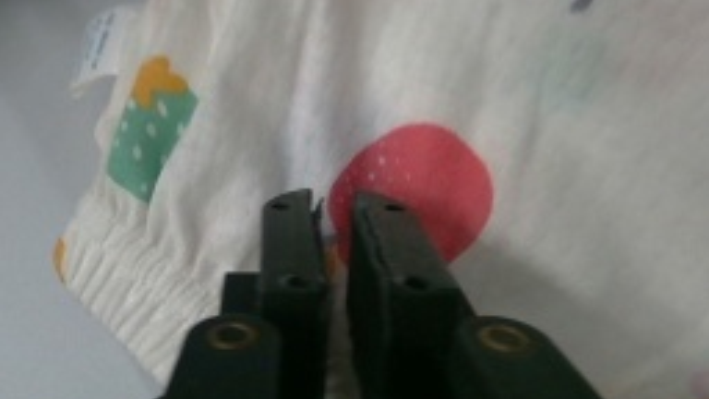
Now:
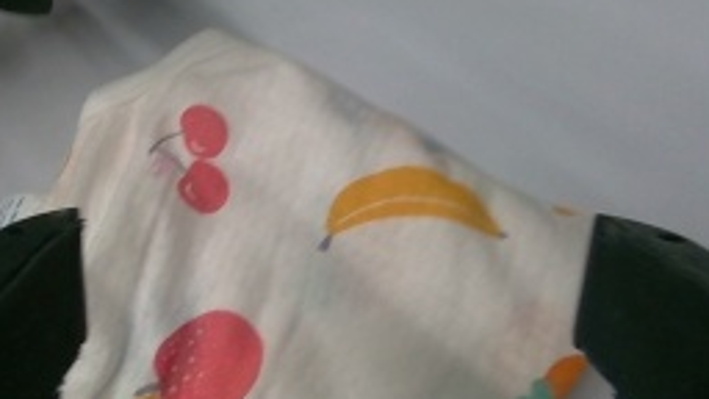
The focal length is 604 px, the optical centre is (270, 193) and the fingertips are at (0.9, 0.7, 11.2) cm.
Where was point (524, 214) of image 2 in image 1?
out of view
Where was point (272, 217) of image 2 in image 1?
out of view
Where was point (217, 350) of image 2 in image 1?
[414, 182]
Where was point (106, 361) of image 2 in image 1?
[260, 204]
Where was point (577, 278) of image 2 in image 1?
out of view
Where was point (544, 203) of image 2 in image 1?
out of view
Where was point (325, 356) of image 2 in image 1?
[593, 172]
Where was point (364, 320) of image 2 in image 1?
[664, 106]
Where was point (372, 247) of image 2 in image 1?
out of view
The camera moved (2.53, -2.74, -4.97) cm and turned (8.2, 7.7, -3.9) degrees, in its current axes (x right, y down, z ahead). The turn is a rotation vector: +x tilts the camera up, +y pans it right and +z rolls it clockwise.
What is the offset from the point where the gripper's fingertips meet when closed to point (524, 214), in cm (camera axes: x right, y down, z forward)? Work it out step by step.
Same point in image 1: out of view, so can't triangulate
Depth ≈ 15.4 cm
Right of the camera = (x - centre x) × depth / focal length = (524 - 270) × 15.4 / 604 = 6.5 cm
Down from the camera = (y - centre y) × depth / focal length = (214 - 193) × 15.4 / 604 = 0.5 cm
Offset = (right, down, depth) - fingertips = (6.5, 0.5, 15.4) - (0.9, 0.7, 11.2) = (5.6, -0.2, 4.2) cm
Between the fingers? no
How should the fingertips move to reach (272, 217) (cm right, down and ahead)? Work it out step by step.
Same point in image 1: out of view, so can't triangulate
Depth ≈ 16.6 cm
Right of the camera = (x - centre x) × depth / focal length = (272 - 270) × 16.6 / 604 = 0.1 cm
Down from the camera = (y - centre y) × depth / focal length = (217 - 193) × 16.6 / 604 = 0.7 cm
Offset = (right, down, depth) - fingertips = (0.1, 0.7, 16.6) - (0.9, 0.7, 11.2) = (-0.8, 0.0, 5.4) cm
Between the fingers? no
